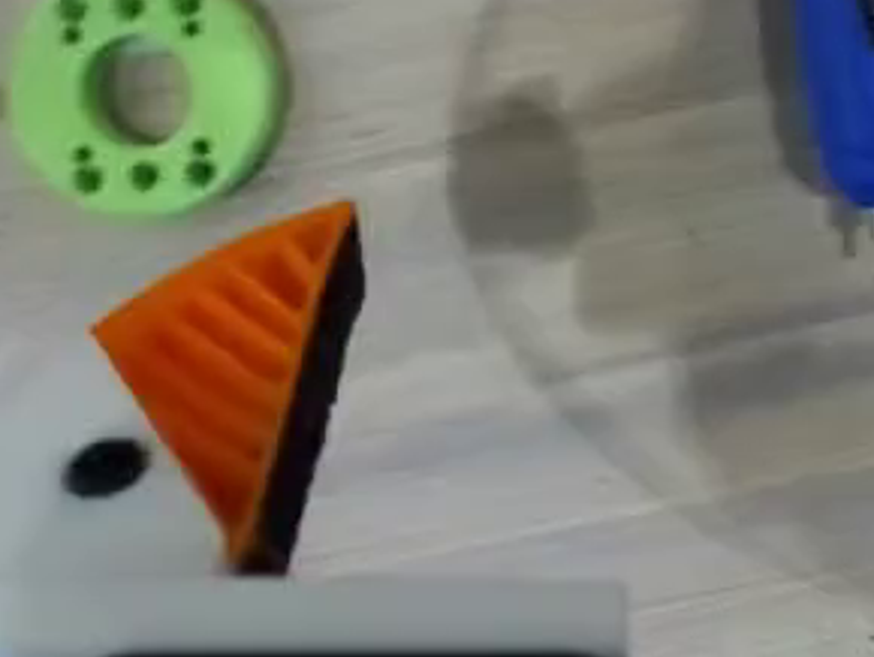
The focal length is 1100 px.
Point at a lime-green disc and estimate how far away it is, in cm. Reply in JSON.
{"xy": [158, 4], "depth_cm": 37.0}
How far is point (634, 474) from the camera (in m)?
0.41
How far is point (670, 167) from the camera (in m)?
0.40
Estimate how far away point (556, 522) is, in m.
0.41
